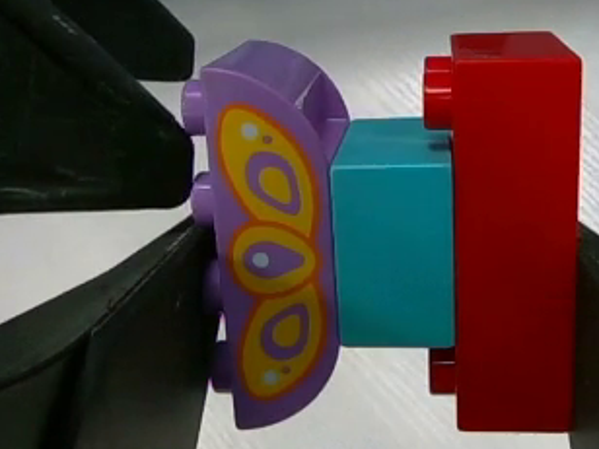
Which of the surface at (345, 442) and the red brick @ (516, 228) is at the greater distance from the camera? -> surface at (345, 442)
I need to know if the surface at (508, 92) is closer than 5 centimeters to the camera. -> nope
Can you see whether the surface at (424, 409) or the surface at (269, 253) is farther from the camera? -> surface at (424, 409)
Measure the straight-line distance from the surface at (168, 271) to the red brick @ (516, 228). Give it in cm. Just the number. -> 5.3
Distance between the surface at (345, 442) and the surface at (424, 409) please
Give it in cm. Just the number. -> 3.9
